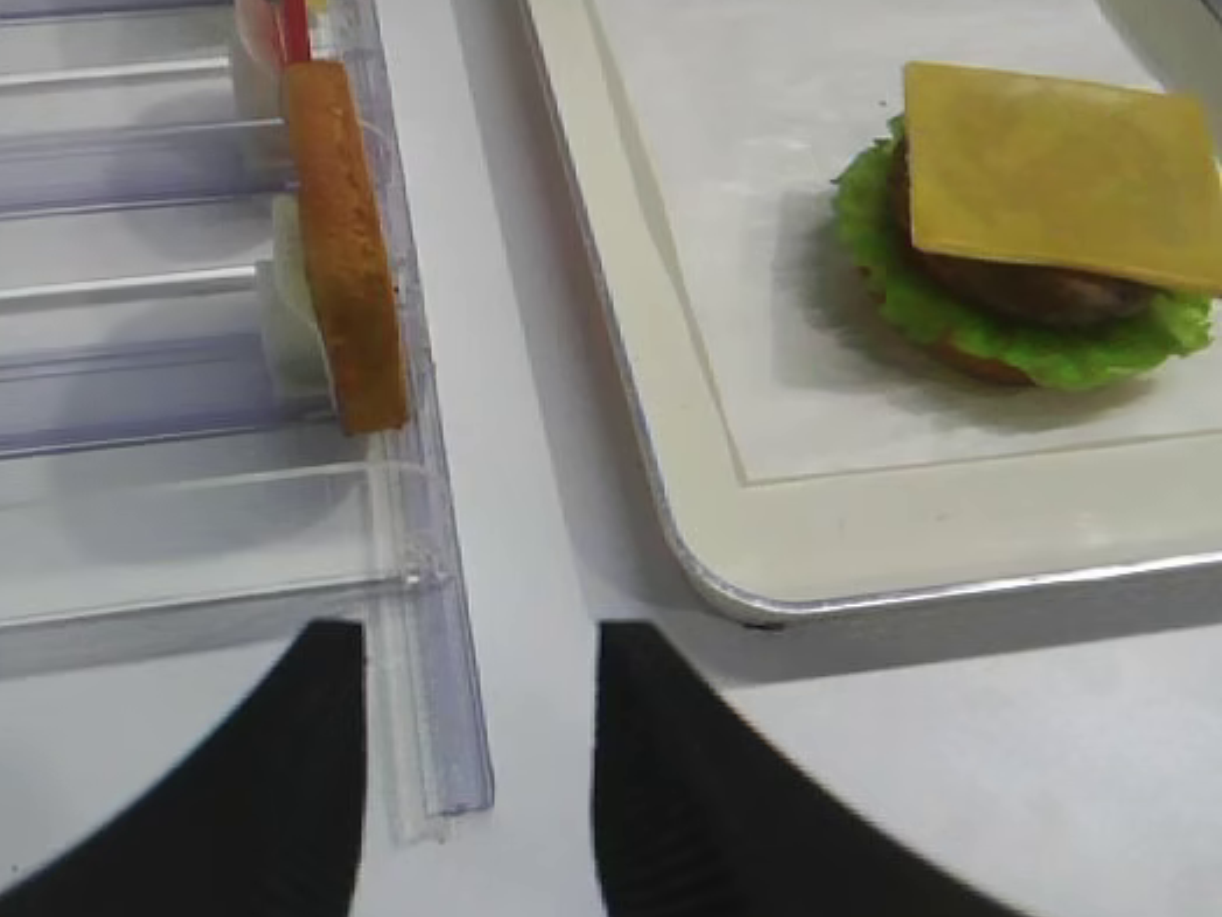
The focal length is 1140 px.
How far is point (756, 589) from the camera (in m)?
0.312
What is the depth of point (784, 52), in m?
0.444
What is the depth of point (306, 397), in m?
0.345
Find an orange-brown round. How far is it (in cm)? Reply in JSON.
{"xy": [341, 246], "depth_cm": 26.4}
